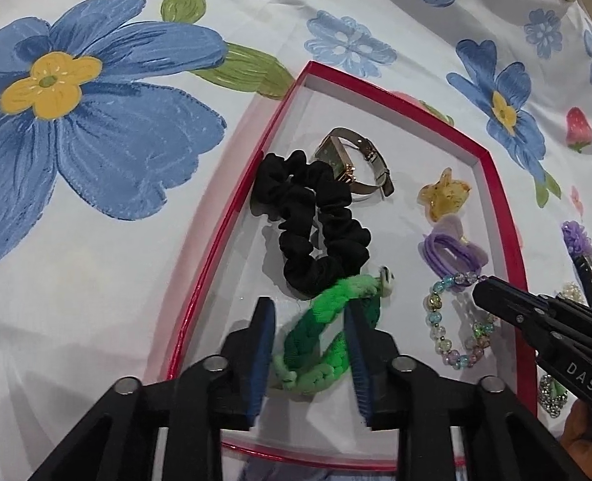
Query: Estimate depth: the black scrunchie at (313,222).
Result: 159 mm
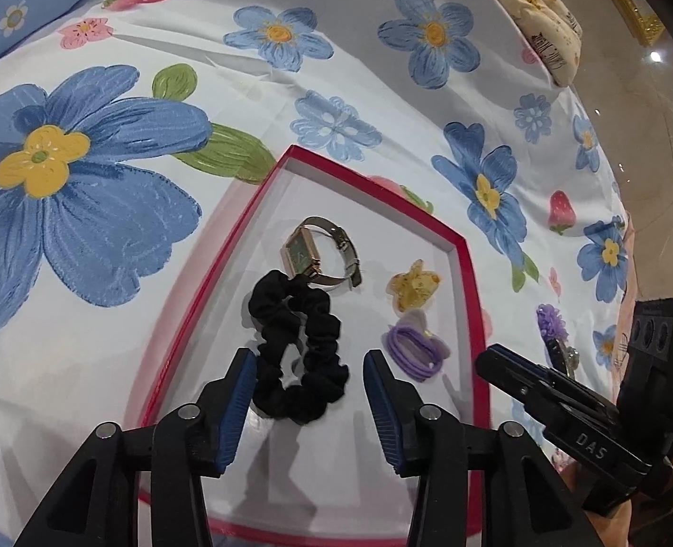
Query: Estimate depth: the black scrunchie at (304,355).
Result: 162 mm
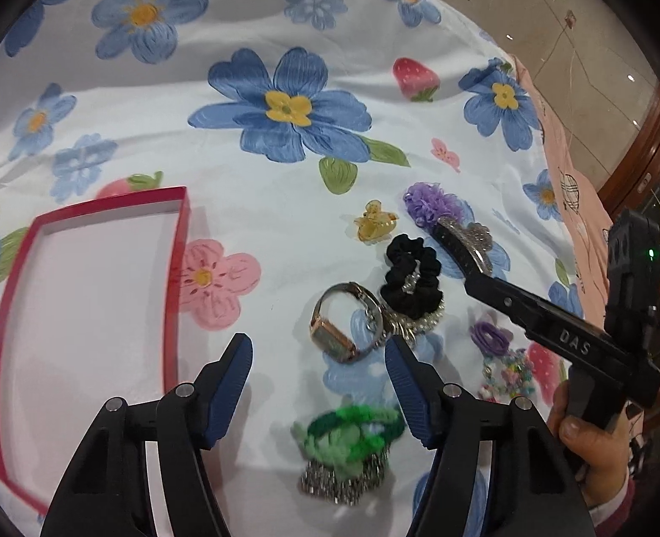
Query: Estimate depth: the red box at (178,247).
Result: 178 mm
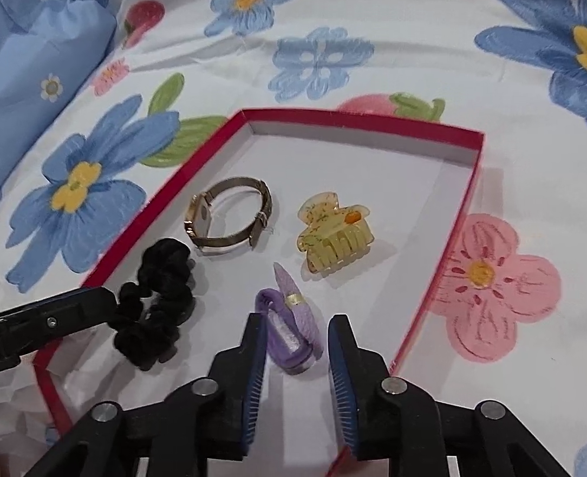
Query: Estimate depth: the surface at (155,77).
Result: 395 mm
